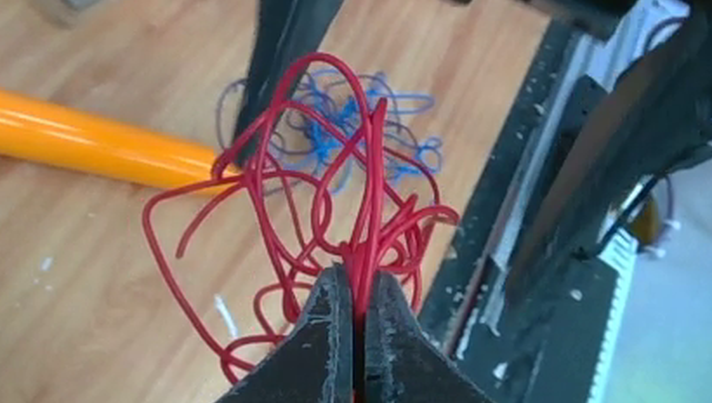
If you measured straight from the spot at (19, 13) to the spot at (228, 96) with a ruler, what would you get?
A) 137 millimeters B) 267 millimeters
A
what depth is the spot at (582, 4) at
A) 118 millimeters B) 221 millimeters
B
What's the distance from my viewpoint to the spot at (228, 96)?
A) 513 millimeters B) 210 millimeters C) 328 millimeters
A
